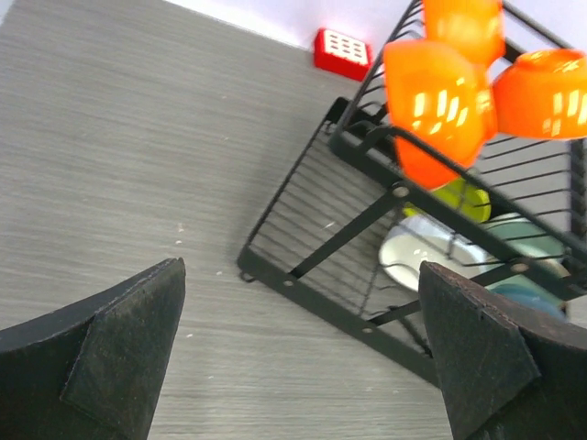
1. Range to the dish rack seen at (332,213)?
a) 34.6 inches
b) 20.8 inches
b
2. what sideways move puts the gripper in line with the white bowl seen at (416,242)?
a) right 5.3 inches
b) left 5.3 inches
a
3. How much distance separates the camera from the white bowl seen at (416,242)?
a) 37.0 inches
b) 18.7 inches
b
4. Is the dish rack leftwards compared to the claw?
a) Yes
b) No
b
